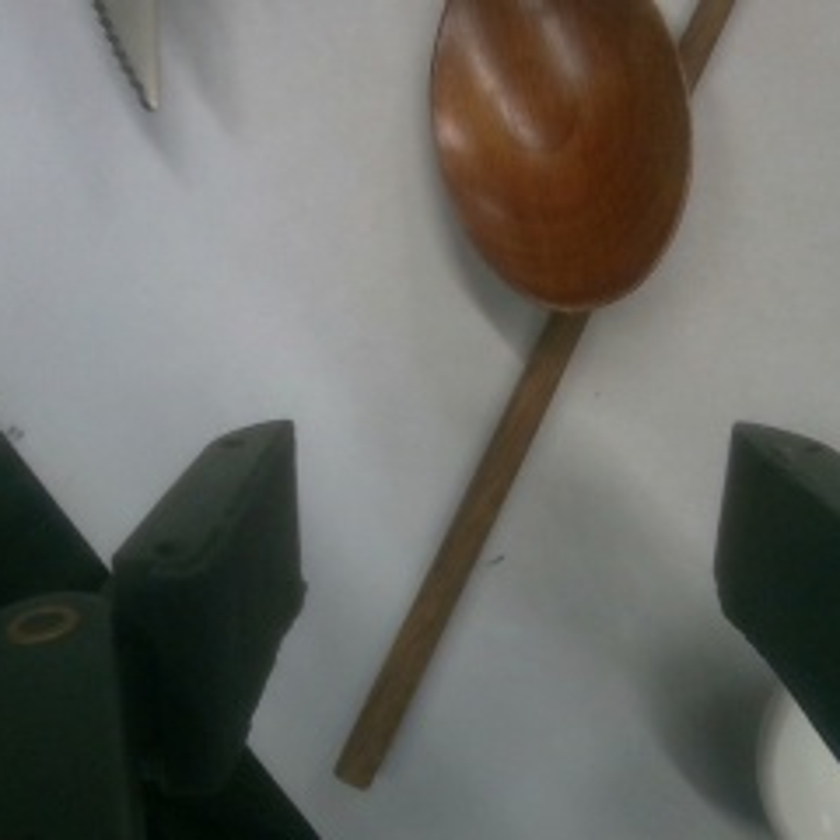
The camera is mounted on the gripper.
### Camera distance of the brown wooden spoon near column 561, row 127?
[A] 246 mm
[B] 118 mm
B

